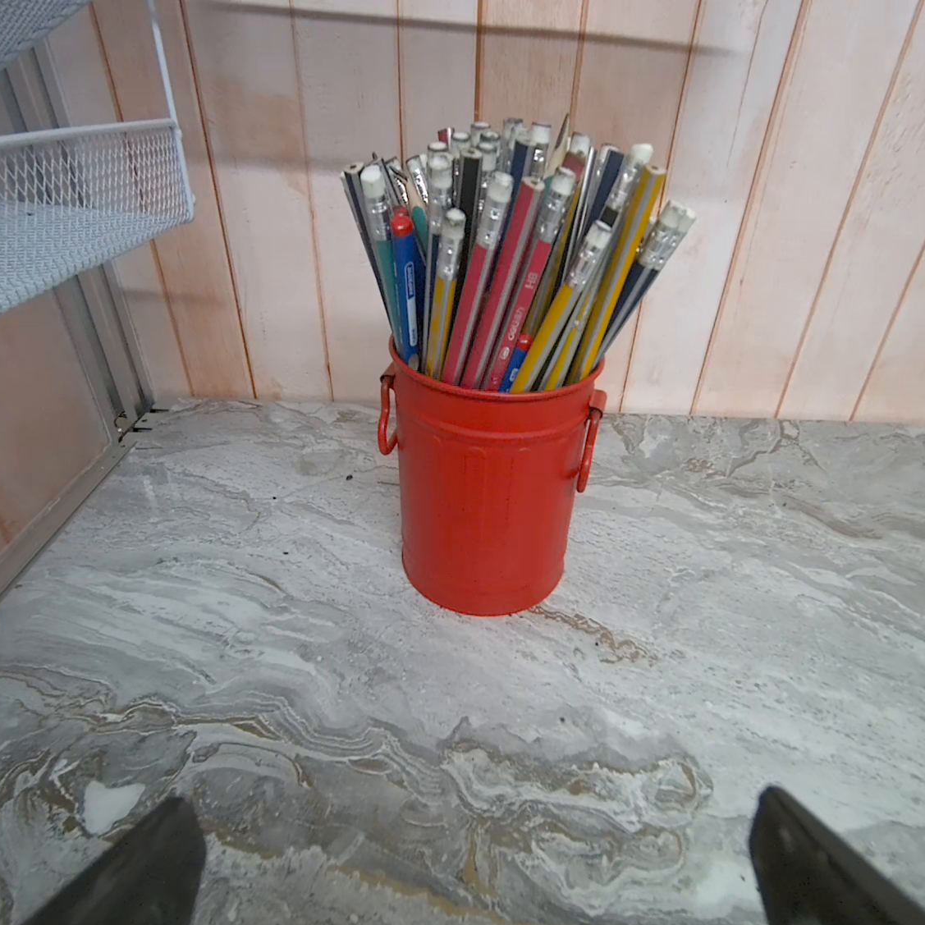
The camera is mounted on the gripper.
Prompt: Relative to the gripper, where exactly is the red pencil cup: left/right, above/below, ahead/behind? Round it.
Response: Right by 1 cm, up by 0 cm and forward by 15 cm.

